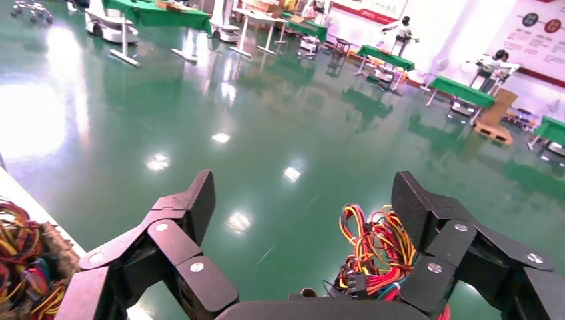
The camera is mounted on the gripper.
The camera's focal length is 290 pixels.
From the lens, point (459, 49) is about 19.6 feet away.
The depth of point (312, 220) is 5.9 feet.
The distance between the lens and point (73, 97) is 7.3 feet.
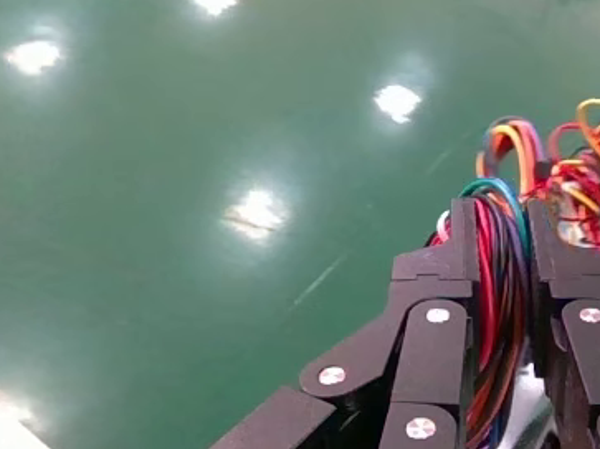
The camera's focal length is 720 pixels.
From the lens, point (318, 155) is about 6.0 feet away.
The depth of point (30, 70) is 6.0 feet.
The distance between the lens and point (63, 238) is 4.9 feet.
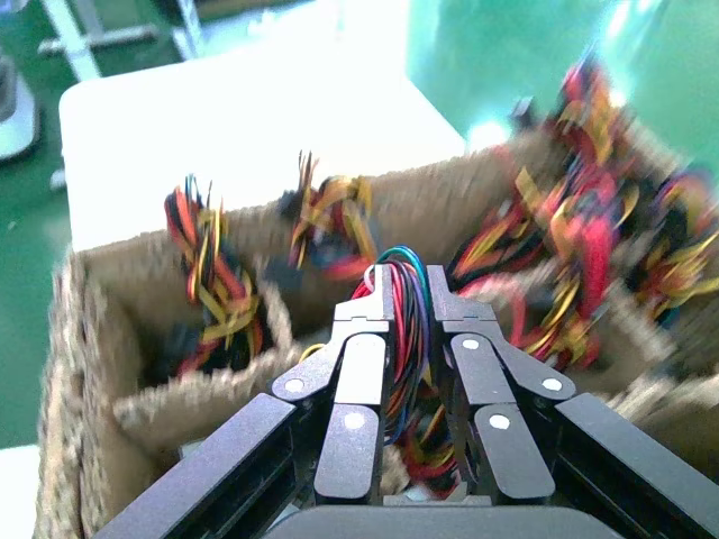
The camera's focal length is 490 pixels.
From the lens, point (654, 255) is about 1.0 feet away.
The depth of point (100, 47) is 8.3 feet.
The distance between the lens and point (72, 198) is 2.3 feet.
